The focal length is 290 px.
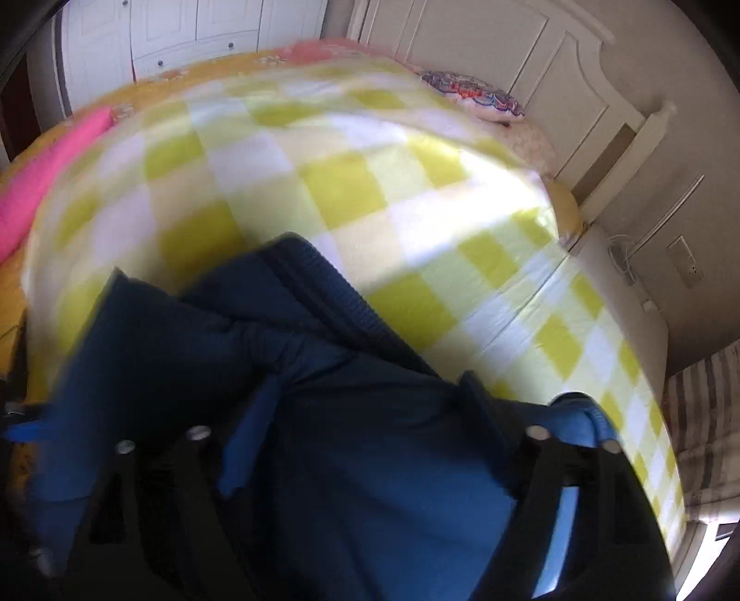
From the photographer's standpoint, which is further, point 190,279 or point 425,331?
point 425,331

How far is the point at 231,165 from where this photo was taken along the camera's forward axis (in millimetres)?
200

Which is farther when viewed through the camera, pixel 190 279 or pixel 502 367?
pixel 502 367

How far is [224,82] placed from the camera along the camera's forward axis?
0.291 metres

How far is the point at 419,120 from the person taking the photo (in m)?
0.281

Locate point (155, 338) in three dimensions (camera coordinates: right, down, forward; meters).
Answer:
(-0.097, 0.015, 0.103)

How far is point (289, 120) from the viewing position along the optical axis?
0.235m

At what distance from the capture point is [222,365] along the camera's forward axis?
114 mm

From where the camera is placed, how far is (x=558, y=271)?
304 millimetres

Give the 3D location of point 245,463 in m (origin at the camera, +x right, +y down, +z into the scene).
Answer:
(-0.040, 0.051, 0.076)

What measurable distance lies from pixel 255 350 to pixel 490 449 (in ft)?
0.346

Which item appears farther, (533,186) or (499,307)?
(533,186)

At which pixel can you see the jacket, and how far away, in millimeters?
[361,471], 88 millimeters

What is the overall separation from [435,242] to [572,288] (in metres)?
0.200

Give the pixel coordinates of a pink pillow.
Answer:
(50,167)

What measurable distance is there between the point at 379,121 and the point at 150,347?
0.286m

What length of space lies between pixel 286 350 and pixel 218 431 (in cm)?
5.5

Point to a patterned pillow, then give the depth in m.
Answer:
[476,94], 0.591 m

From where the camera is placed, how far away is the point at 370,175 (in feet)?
0.768

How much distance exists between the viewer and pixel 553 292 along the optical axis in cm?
28.4
